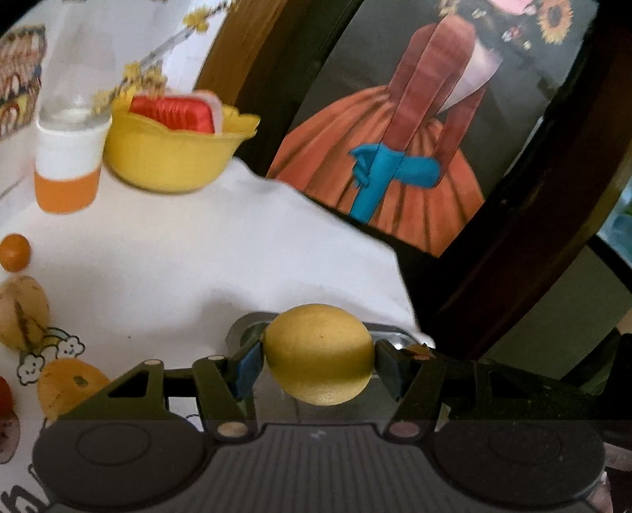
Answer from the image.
I'm curious, is the yellow oval lemon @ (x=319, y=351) wider than 2 centimetres?
Yep
What displacement of the yellow oval lemon @ (x=319, y=351), in camera-frame left/right, up/down and forward/back, would make it coincide with the metal tray @ (x=271, y=405)? Use centimetres.
Left 3.4 centimetres, then down 5.8 centimetres, then forward 6.3 centimetres
